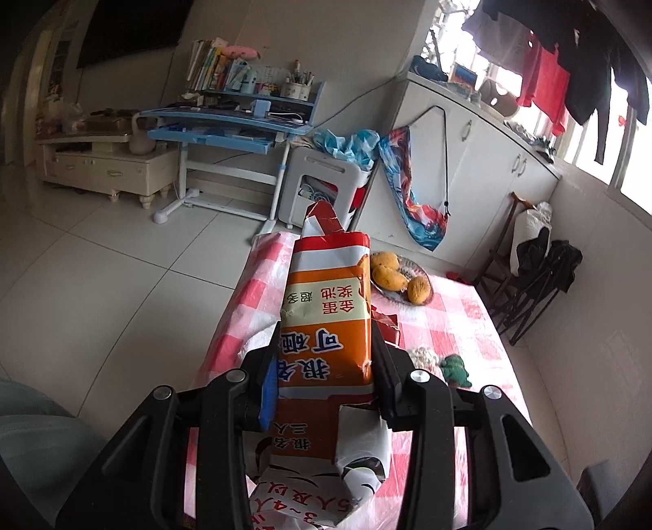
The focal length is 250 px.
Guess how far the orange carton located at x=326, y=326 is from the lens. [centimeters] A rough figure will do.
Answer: I'd estimate 10 centimetres.
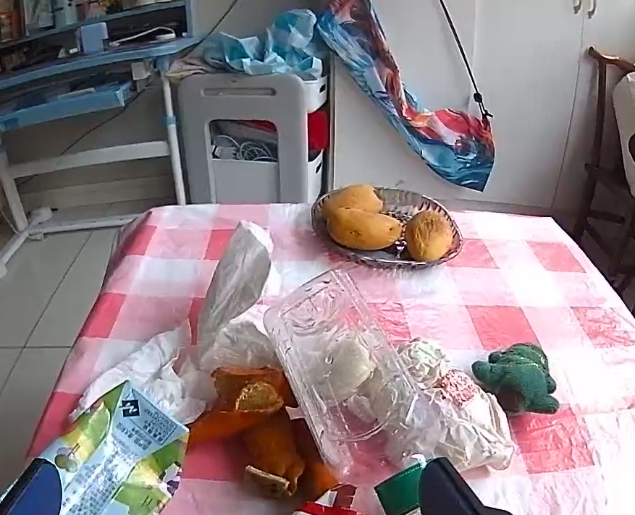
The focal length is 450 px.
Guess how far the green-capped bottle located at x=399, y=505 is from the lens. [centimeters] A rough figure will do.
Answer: I'd estimate 18 centimetres.
